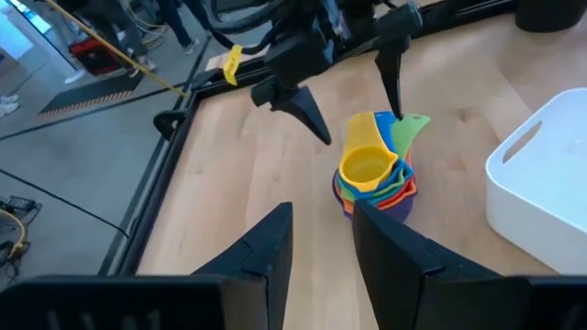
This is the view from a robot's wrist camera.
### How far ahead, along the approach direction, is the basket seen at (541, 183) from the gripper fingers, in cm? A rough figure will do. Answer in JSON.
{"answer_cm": 17}

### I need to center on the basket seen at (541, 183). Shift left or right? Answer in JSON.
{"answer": "right"}

